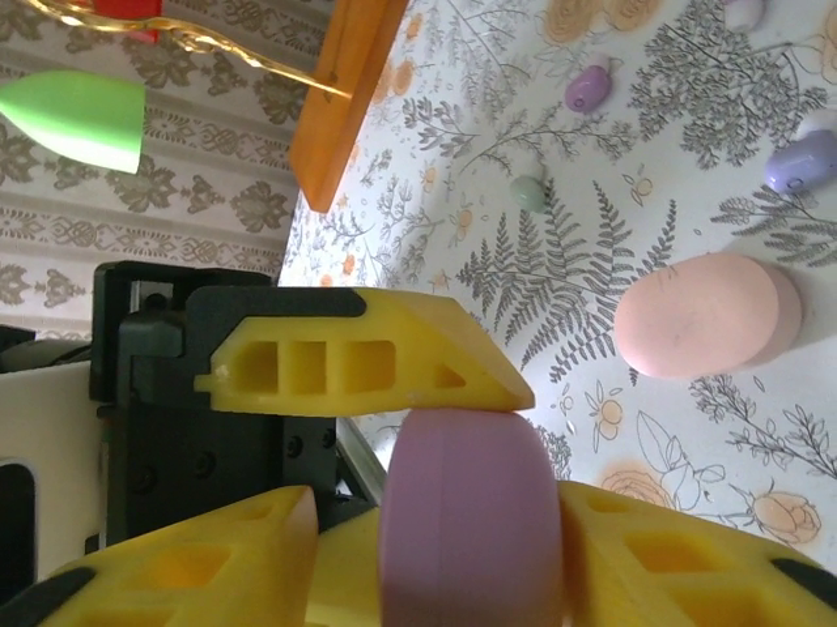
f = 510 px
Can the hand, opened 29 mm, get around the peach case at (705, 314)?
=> No.
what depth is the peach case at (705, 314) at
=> Approximately 170 mm.
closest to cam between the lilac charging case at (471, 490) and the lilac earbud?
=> The lilac charging case.
